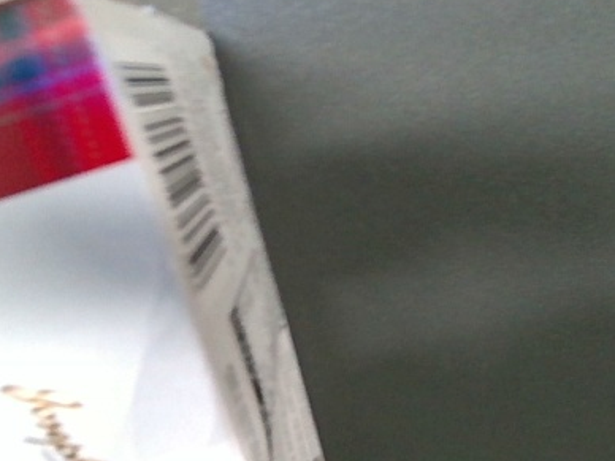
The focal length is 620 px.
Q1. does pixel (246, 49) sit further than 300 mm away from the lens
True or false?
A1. False

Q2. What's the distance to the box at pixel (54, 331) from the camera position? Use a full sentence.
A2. The box at pixel (54, 331) has a depth from the camera of 70 mm.

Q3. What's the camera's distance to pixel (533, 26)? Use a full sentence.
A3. Relative to the camera, pixel (533, 26) sits at a depth of 142 mm.

